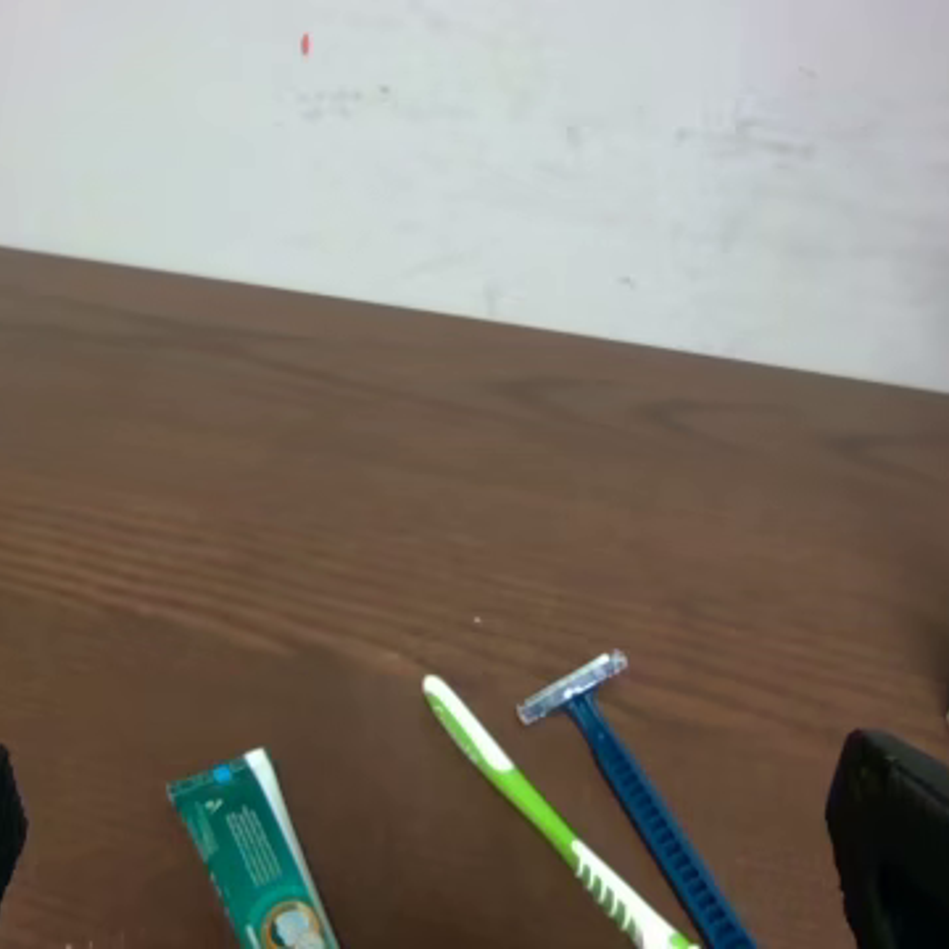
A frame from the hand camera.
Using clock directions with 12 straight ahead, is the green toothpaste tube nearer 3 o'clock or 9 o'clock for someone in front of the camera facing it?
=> 3 o'clock
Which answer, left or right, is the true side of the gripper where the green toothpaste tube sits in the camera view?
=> left
